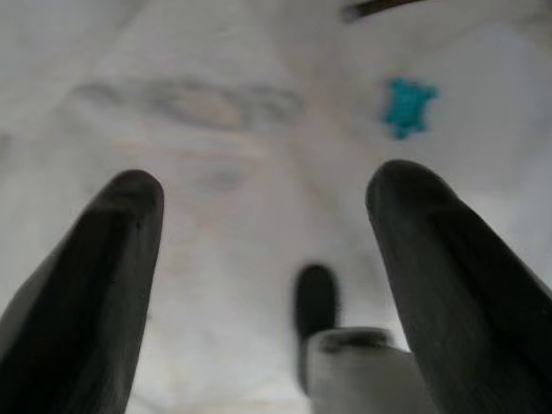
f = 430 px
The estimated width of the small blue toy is 63 mm.
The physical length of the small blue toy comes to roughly 95 mm.
